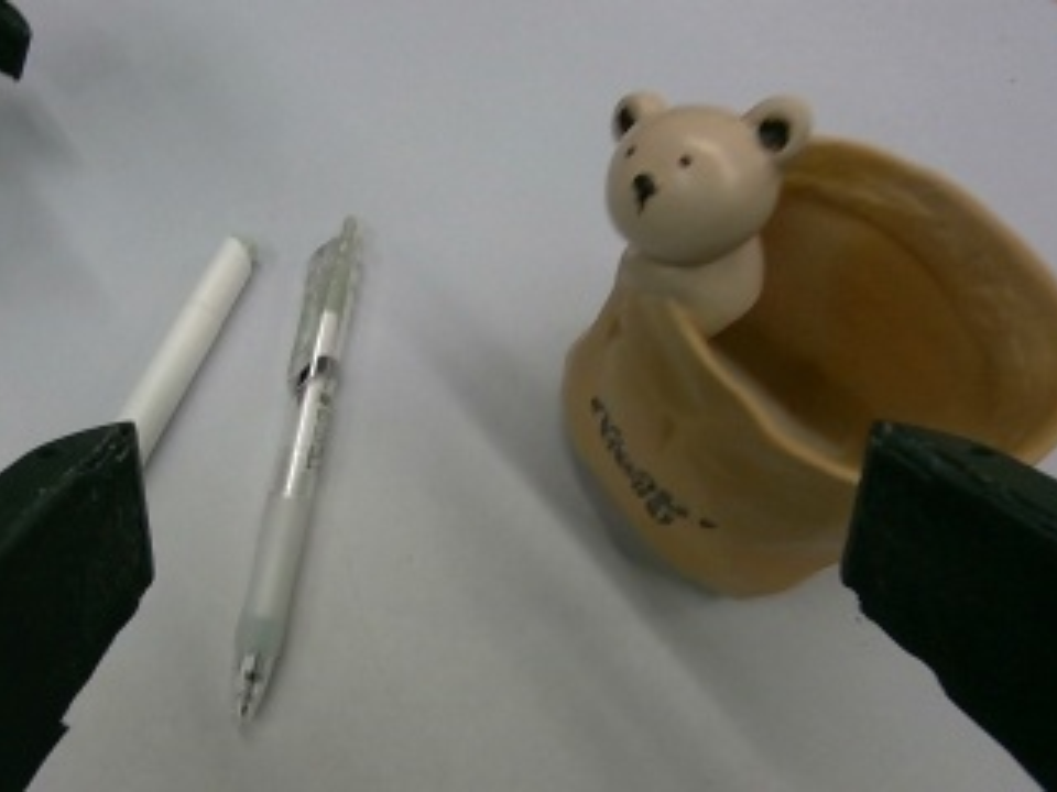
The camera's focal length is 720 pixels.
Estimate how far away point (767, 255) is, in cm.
16.4
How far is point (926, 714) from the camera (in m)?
0.164
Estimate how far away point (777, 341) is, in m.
0.182
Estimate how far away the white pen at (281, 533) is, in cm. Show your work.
True size ≈ 14.4 cm
Edge pixels: (245, 722), (341, 233)
Size in the image = √((341 - 245)² + (722 - 233)²) = 498 px
Depth = focal length × true size / size in the image = 720 × 14.4 / 498 = 20.8 cm
